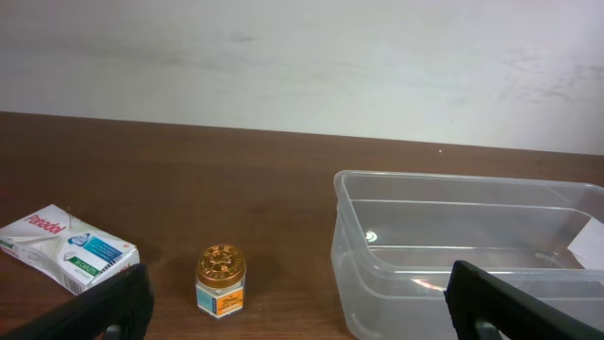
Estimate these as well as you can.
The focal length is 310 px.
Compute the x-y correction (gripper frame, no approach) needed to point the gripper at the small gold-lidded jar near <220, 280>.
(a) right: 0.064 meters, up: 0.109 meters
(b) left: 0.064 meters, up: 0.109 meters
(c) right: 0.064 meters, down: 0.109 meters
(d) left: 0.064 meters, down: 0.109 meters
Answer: d
